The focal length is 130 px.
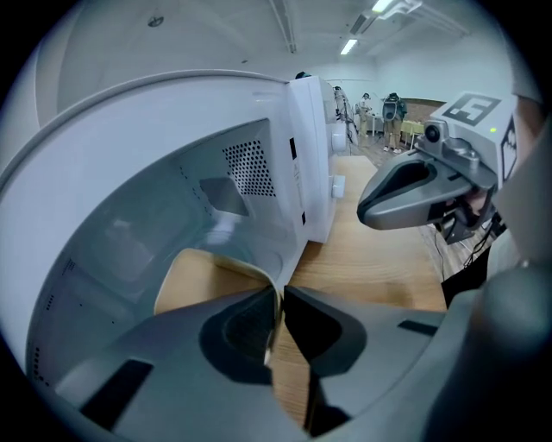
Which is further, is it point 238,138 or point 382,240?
point 382,240

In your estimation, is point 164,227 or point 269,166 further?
point 164,227

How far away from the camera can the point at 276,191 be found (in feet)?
0.457

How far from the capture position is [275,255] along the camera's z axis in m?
0.199

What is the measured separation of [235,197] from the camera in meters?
0.187

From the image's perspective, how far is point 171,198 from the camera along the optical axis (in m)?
0.236

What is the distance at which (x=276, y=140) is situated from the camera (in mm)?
100

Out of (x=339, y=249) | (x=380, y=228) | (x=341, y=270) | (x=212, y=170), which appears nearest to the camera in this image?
(x=380, y=228)

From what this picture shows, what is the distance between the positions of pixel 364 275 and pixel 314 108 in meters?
0.242

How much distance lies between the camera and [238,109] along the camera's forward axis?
0.198 ft

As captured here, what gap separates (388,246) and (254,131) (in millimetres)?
288

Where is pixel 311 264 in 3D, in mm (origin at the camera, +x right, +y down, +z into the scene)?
(62, 76, 221)

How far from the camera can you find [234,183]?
6.52 inches

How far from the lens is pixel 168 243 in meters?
0.246

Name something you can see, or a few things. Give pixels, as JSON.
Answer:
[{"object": "tan food container", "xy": [208, 277]}]

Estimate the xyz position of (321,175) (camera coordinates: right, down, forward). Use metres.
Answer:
(0.052, -0.055, 0.145)

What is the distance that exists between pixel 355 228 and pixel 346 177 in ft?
0.769

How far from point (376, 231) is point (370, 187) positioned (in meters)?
0.175
